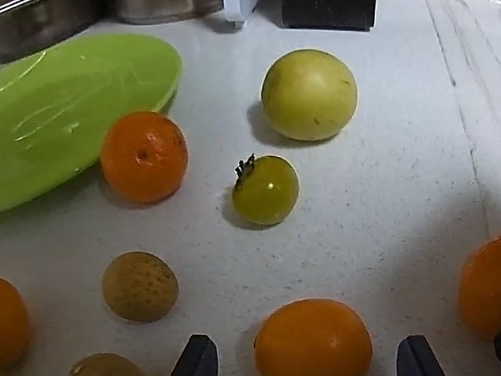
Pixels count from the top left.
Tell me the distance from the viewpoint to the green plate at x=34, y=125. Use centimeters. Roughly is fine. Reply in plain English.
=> I'd estimate 25 cm.
